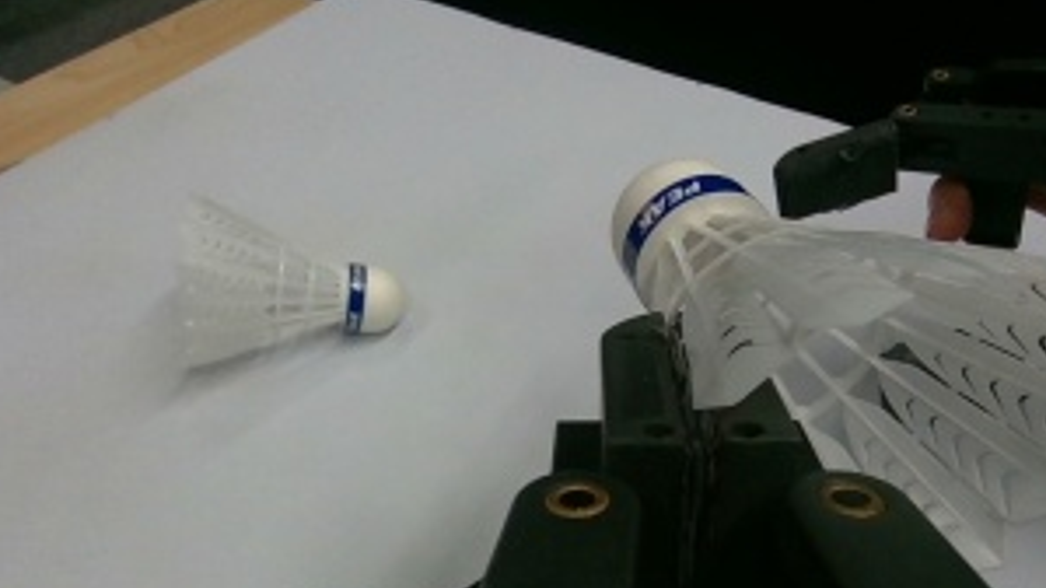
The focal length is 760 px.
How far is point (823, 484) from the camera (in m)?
0.075
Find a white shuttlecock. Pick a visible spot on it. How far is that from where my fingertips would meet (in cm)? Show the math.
Where the fingertips would meet: at (668, 399), depth ≈ 11.2 cm
White shuttlecock: at (260, 295), depth ≈ 26.1 cm
Ahead = object depth - fingertip depth = 26.1 - 11.2 = 14.9 cm
Right of the fingertips ≈ -12.6 cm
Down from the fingertips ≈ -2.7 cm
Distance = sqrt(ahead^2 + right^2 + down^2) = sqrt(14.9^2 + (-12.6)^2 + (-2.7)^2) = 19.7 cm
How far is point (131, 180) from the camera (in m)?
0.354
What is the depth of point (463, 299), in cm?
31.9
